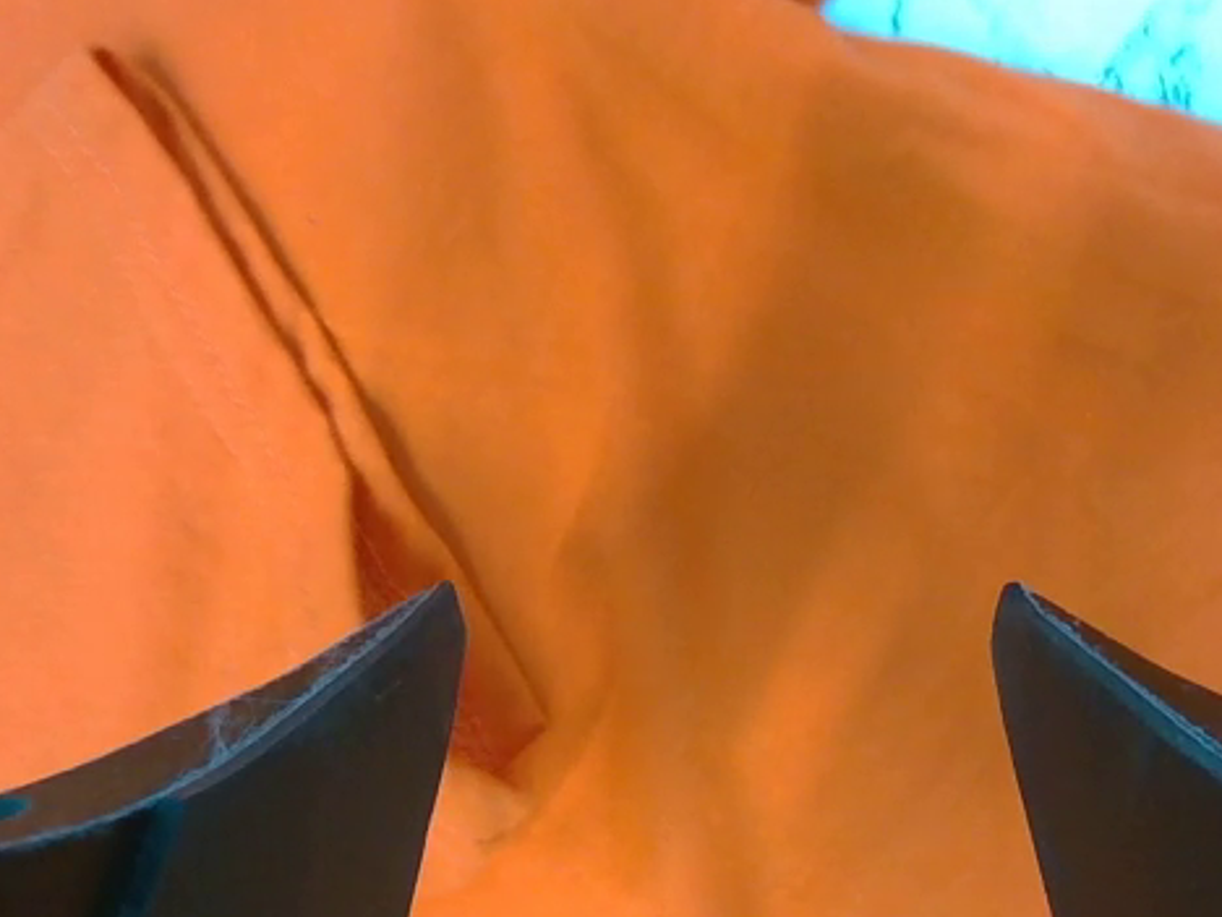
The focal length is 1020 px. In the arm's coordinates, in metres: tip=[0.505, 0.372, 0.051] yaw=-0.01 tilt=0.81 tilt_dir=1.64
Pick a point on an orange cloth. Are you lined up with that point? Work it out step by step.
Orange cloth: pixel (471, 228)
Where the gripper would land if lowered straight down: (738, 587)
Gap right in the image ~ -0.046 m
Gap up in the image ~ 0.062 m
Image right, in the arm's axes = (cos(yaw), sin(yaw)) = (cos(-0.01), sin(-0.01)) = (1.000, -0.010)
Image up, in the arm's axes = (-sin(yaw), cos(yaw)) = (0.010, 1.000)
Move = gap right * image right + gap up * image up = -0.046 * (1.000, -0.010) + 0.062 * (0.010, 1.000) = (-0.045, 0.062) m
Goal = tip + move = (0.505, 0.372) + (-0.045, 0.062) = (0.460, 0.434) m
Length of the move = sqrt((-0.045)**2 + 0.062**2) = 0.077 m
Lined up (within 0.02 m)? 0.077 >= 0.02, so no
